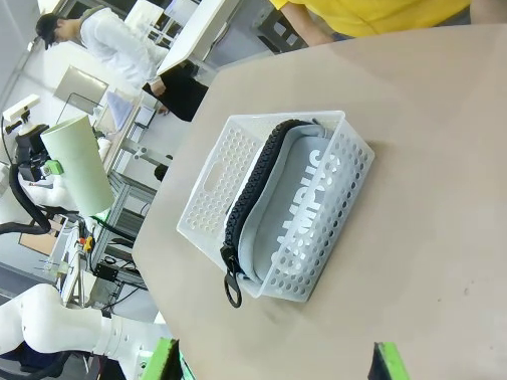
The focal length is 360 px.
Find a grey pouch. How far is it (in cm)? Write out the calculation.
Location: (260, 211)
Endpoints: (225, 291), (305, 122)
Apparent span = sqrt((305 - 225)^2 + (291 - 122)^2) = 187 px
Real span: about 21.6 cm
Distance from the camera = focal length * real span / apparent span = 360 * 21.6 / 187 = 41.6 cm
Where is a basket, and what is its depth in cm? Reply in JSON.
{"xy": [334, 178], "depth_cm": 37.4}
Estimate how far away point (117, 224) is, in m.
2.081
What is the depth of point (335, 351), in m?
0.351
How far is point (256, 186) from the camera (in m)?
0.388
